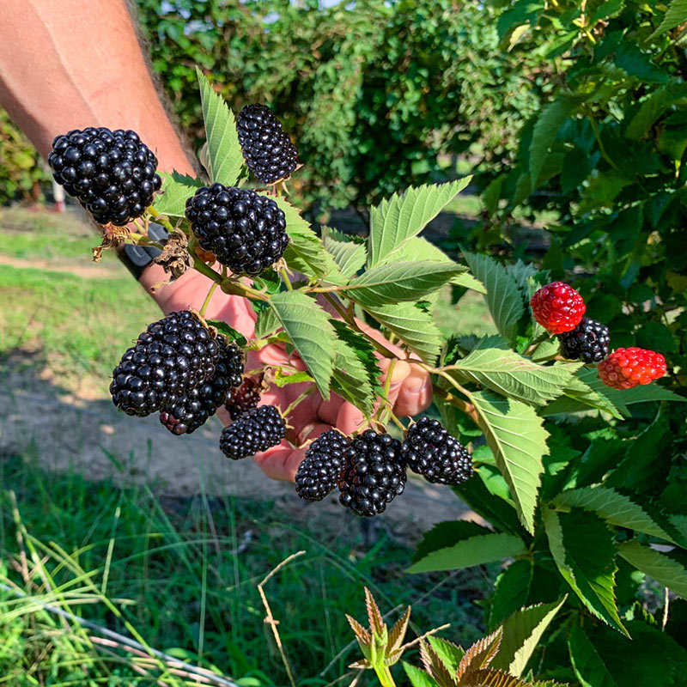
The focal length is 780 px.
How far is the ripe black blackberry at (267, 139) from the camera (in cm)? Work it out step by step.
Edges: (246, 105), (283, 180)
Real size ≈ 3.1 cm
Size in pixels = sqrt((283 - 246)^2 + (180 - 105)^2) = 84 px
Depth = focal length * real size / size in pixels = 780 * 3.1 / 84 = 28.8 cm
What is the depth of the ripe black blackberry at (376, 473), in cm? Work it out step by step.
Edges: (371, 429), (371, 517)
Real size ≈ 3.1 cm
Size in pixels = 517 - 429 = 88 px
Depth = focal length * real size / size in pixels = 780 * 3.1 / 88 = 27.5 cm
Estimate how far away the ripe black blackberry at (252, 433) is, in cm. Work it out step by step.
Edges: (219, 448), (284, 418)
Real size ≈ 3.0 cm
Size in pixels = sqrt((284 - 219)^2 + (448 - 418)^2) = 72 px
Depth = focal length * real size / size in pixels = 780 * 3.0 / 72 = 32.5 cm
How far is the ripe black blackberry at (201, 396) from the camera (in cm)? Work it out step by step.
Edges: (242, 351), (171, 433)
Real size ≈ 3.7 cm
Size in pixels = sqrt((242 - 171)^2 + (433 - 351)^2) = 108 px
Depth = focal length * real size / size in pixels = 780 * 3.7 / 108 = 26.7 cm
